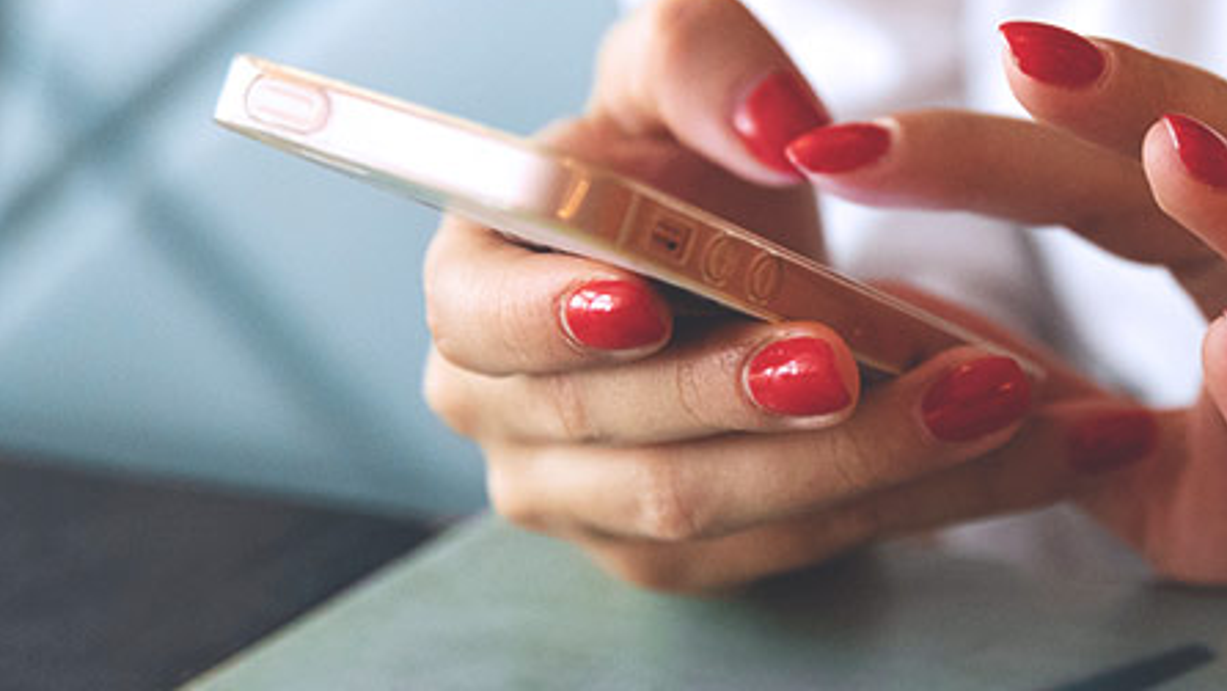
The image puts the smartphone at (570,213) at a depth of 41.7 centimeters.
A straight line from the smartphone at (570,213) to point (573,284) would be 5.2 centimeters long.
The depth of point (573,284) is 46.8 centimeters.
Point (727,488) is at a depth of 50.1 centimeters.
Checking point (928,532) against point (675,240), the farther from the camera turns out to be point (928,532).
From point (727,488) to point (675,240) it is 7.9 centimeters.
